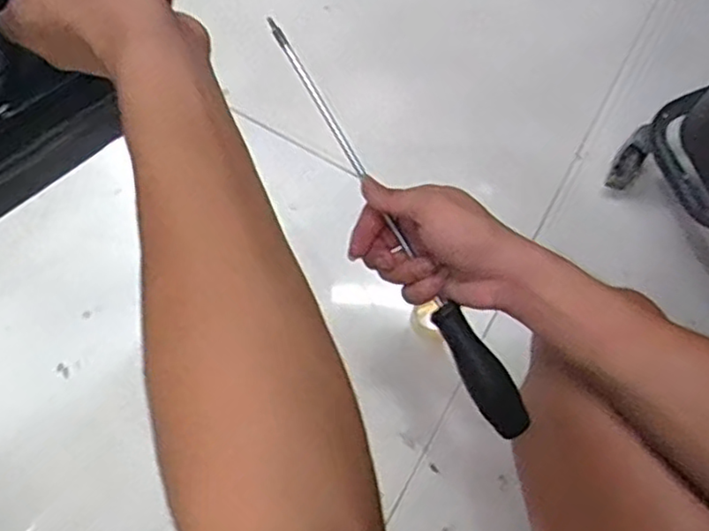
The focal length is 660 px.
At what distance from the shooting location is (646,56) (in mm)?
1067

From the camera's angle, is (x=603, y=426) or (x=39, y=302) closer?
(x=603, y=426)

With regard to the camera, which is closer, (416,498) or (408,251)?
(408,251)

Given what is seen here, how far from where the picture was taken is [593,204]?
2.684 feet

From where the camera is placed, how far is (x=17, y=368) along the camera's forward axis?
0.79m

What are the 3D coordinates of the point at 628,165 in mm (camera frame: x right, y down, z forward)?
(329, -121, 763)

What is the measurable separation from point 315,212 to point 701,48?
730 millimetres

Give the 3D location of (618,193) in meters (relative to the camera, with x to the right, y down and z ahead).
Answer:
(0.327, -0.089, 0.789)

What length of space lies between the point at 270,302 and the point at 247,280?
0.044 feet

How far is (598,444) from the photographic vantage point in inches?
18.37

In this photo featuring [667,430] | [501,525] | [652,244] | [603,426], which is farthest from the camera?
[652,244]

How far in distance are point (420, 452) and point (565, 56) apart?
759 mm

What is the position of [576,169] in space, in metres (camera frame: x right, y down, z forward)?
(0.284, -0.123, 0.818)

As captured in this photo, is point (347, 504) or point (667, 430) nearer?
point (347, 504)

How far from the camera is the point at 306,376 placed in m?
0.27

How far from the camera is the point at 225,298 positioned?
0.27m

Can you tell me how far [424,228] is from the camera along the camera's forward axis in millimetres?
452

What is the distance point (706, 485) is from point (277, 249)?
1.038ft

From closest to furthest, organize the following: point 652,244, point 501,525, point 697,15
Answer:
1. point 501,525
2. point 652,244
3. point 697,15

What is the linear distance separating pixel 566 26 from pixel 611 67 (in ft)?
0.40

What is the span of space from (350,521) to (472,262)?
23.3cm

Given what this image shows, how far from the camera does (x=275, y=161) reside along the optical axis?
32.10 inches

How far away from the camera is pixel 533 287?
1.426ft
